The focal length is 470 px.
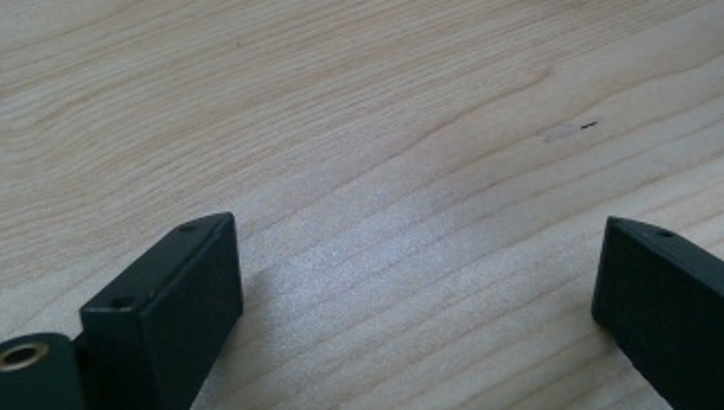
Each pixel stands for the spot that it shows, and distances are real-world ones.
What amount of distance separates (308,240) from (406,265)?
0.95 inches

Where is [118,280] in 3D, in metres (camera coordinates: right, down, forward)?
(-0.035, 0.011, 0.068)

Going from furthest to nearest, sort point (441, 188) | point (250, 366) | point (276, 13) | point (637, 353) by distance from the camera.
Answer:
point (276, 13) → point (441, 188) → point (250, 366) → point (637, 353)

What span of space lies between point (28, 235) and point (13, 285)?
12mm

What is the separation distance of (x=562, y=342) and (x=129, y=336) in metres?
0.08

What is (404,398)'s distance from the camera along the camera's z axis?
93mm

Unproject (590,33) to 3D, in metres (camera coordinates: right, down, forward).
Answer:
(0.072, -0.054, 0.144)

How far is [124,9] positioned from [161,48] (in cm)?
2.3

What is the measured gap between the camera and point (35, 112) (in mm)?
130

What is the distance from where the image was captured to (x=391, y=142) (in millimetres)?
124

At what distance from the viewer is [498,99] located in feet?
0.43

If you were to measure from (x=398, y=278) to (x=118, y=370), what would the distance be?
0.06m

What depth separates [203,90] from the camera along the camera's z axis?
0.13m

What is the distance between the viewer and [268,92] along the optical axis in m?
0.13

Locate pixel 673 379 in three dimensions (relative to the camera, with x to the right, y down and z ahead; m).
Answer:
(0.047, 0.026, 0.067)

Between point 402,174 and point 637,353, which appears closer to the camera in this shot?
point 637,353

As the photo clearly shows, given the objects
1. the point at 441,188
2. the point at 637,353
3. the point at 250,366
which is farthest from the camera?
the point at 441,188

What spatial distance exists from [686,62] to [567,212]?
7.0 centimetres

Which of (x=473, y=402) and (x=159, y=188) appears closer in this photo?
(x=473, y=402)

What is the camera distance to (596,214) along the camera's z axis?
0.370ft

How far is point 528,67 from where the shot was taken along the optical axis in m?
0.14

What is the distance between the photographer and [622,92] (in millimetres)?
132
